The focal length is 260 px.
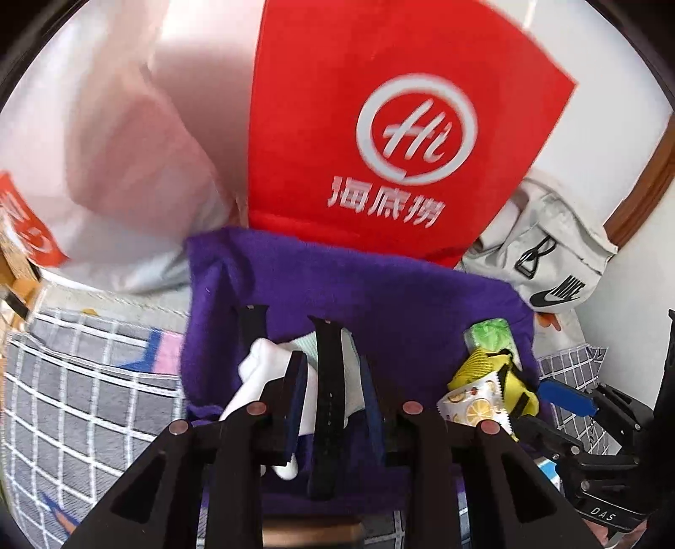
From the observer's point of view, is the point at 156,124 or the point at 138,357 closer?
the point at 156,124

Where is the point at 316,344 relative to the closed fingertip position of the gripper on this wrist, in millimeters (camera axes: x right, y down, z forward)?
(-11, 0, 45)

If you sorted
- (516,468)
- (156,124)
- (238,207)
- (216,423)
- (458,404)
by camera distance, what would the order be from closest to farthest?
(516,468) < (216,423) < (156,124) < (458,404) < (238,207)

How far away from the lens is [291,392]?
0.09 m

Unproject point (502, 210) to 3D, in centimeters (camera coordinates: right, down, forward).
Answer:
(19.7, -9.7, 24.5)

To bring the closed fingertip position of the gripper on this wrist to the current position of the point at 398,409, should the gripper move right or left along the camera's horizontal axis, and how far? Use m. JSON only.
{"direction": "right", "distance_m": 0.022}

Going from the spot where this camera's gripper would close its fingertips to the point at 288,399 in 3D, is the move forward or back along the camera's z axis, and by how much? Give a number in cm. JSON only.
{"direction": "back", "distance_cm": 4.5}

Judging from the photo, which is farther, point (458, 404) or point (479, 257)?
point (479, 257)

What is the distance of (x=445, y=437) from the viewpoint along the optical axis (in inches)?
2.45

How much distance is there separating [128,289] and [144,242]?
0.06 m

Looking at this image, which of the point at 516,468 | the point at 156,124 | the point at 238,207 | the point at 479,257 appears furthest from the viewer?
the point at 479,257

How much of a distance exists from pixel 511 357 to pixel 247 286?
0.852ft

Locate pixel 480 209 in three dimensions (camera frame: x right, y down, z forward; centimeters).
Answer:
(13.2, -7.6, 19.8)

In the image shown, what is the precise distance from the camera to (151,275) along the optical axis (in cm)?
17.1

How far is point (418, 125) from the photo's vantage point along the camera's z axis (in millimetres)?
138

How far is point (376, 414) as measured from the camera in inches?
3.15

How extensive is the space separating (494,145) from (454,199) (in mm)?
60

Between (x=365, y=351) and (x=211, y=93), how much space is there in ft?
0.98

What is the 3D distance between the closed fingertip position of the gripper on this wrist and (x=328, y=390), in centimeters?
3.8

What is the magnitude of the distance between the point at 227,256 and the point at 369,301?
135mm

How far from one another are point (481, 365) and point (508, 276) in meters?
0.14

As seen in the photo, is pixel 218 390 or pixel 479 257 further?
pixel 479 257

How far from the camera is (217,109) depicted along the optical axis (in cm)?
20.0

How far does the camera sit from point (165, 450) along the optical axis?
0.05m

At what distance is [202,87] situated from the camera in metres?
0.18

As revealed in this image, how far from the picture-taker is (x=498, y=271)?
272mm

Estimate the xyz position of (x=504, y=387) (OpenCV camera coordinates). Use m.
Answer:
(0.166, 0.091, 0.200)
